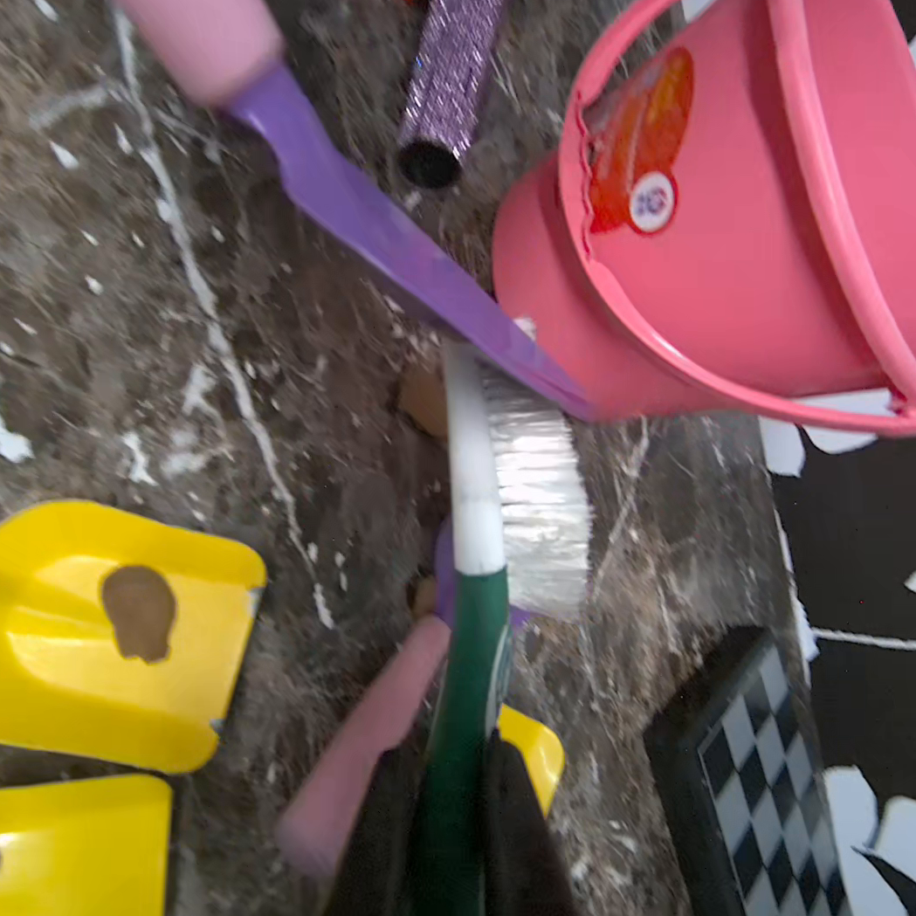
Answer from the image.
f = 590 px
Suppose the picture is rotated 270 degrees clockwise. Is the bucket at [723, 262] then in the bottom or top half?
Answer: top
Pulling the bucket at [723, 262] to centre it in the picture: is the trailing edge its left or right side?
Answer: right
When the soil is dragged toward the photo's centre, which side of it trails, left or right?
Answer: left
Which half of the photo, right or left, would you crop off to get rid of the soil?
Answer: left
